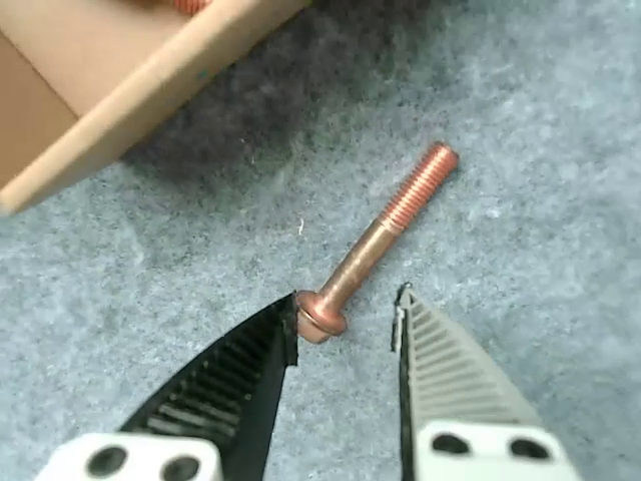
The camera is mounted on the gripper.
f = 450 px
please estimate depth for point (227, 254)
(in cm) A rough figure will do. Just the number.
15
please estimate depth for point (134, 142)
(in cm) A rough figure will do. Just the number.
13
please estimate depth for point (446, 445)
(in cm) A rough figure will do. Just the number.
8
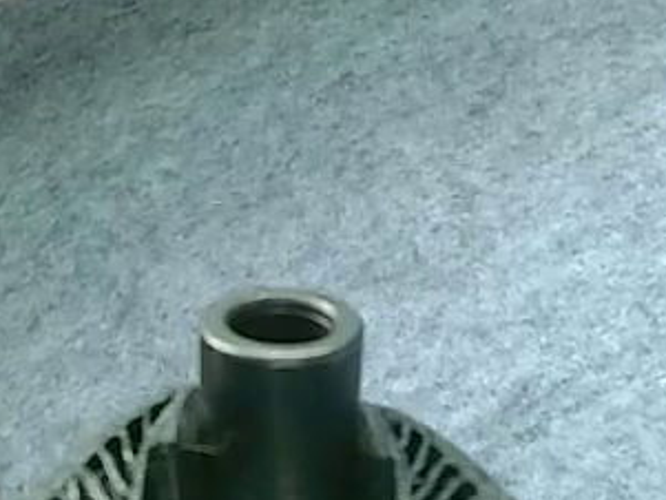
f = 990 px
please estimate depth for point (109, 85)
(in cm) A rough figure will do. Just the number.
36
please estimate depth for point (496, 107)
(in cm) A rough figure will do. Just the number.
28
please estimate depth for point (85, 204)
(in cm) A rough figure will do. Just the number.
32
